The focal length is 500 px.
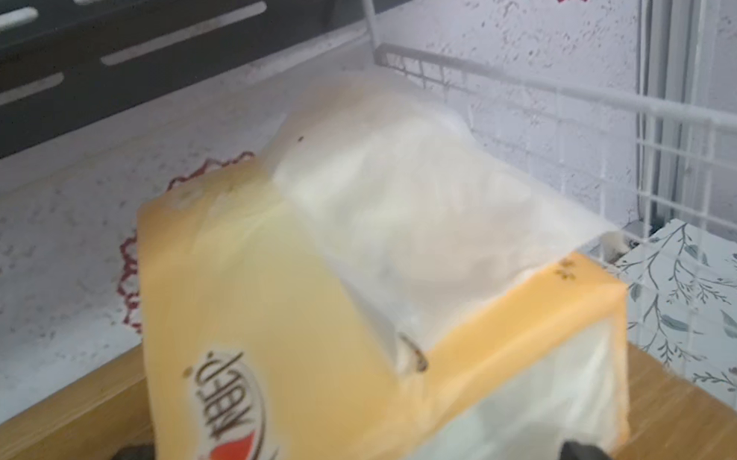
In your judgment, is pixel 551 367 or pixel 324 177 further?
pixel 324 177

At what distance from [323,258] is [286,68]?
24.9 centimetres

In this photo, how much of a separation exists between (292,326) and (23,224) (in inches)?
10.50

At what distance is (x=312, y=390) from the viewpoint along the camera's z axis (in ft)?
0.32

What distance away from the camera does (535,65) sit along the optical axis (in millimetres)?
452

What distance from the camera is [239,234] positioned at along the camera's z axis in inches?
5.64

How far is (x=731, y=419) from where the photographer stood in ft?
0.41

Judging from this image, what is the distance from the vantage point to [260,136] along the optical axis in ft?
1.18

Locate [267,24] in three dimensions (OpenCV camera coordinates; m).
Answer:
(-0.046, -0.087, 0.219)

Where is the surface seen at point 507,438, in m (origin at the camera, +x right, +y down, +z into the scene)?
(0.028, 0.038, 0.105)

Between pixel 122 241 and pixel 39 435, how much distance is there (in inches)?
6.47

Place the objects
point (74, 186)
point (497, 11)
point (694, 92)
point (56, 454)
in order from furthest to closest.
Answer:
1. point (694, 92)
2. point (497, 11)
3. point (74, 186)
4. point (56, 454)

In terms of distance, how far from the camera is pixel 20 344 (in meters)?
0.32

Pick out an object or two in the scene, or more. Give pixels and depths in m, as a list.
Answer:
- yellow-orange tissue pack (268, 311): 0.116 m

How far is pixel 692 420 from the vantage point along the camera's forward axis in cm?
12.6

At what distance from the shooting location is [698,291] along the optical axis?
482 millimetres

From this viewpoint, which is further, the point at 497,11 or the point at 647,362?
the point at 497,11

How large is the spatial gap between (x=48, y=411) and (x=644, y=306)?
0.48m
